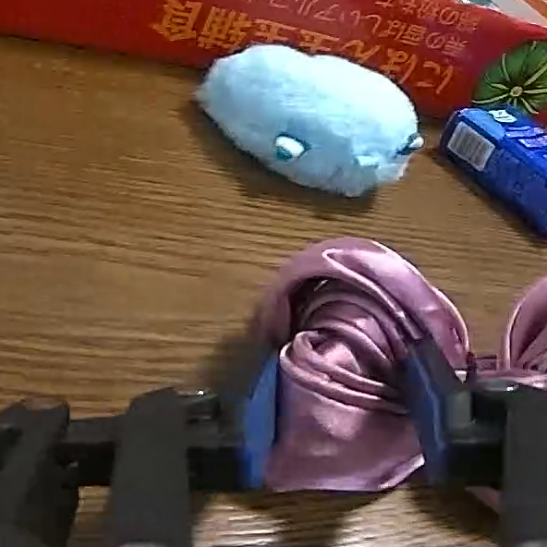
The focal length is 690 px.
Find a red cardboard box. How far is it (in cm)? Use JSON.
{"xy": [213, 0], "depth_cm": 28.0}
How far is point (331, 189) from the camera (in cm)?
25.6
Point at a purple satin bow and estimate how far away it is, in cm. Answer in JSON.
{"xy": [351, 313], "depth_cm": 15.2}
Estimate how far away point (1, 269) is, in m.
0.169
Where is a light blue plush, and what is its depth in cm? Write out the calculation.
Location: (306, 120)
Endpoints: (207, 73), (409, 159)
Apparent size = sqrt((409 - 207)**2 + (159 - 73)**2) = 220 px
Actual size ~ 8.4 cm
Distance = focal length * actual size / apparent size = 690 * 8.4 / 220 = 26.3 cm
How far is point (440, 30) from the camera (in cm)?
32.4
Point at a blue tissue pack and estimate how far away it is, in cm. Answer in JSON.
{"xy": [523, 165], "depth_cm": 30.5}
